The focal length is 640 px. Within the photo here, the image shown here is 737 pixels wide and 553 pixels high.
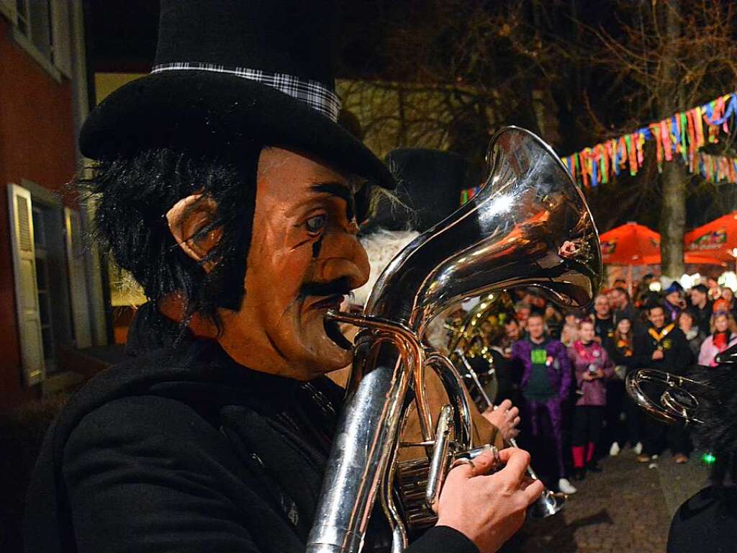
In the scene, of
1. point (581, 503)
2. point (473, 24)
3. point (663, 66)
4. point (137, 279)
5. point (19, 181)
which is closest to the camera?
point (137, 279)

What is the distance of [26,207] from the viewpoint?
4.06 meters

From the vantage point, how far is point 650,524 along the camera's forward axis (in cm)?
478

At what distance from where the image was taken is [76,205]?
1514 millimetres

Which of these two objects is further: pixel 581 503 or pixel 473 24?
pixel 473 24

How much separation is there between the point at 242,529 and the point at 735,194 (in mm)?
12852

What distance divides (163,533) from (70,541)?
0.90 ft

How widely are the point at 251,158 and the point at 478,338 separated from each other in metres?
3.68

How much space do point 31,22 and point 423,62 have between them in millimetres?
9901

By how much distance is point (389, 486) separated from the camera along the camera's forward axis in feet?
4.20

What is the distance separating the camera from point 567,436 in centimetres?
626

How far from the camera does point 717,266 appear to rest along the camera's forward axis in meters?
14.3

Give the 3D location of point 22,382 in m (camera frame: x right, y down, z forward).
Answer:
(-1.97, 0.61, 3.67)

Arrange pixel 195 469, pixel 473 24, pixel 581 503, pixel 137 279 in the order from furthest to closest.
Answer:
1. pixel 473 24
2. pixel 581 503
3. pixel 137 279
4. pixel 195 469

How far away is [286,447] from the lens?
1.23 m

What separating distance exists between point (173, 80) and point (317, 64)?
0.96 feet

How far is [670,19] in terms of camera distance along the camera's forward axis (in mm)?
10188

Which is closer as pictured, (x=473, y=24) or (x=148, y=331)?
(x=148, y=331)

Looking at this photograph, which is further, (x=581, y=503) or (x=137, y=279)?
(x=581, y=503)

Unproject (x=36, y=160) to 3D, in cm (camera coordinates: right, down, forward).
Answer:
(-230, -80, 445)

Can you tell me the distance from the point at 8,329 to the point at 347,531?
3.22 meters

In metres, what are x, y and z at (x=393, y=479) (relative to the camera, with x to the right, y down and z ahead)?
(0.05, 0.43, 1.35)

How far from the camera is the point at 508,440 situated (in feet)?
8.98
